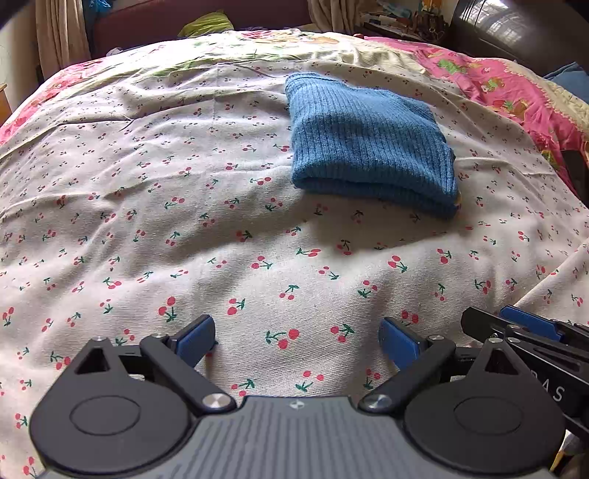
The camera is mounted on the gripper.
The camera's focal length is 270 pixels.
distance camera to the blue knit sweater located at [368, 147] (m) ... 0.22
viewer distance to the cherry-print sheet located at [147, 220] (m) ... 0.21
depth reading for pixel [251, 336] (m) ... 0.15
more remote of pixel [189, 239] and pixel [289, 308] ... pixel [189, 239]
viewer distance to pixel [139, 351] (m) ... 0.09
farther object (pixel [393, 213] | pixel [360, 44]) ... pixel [360, 44]
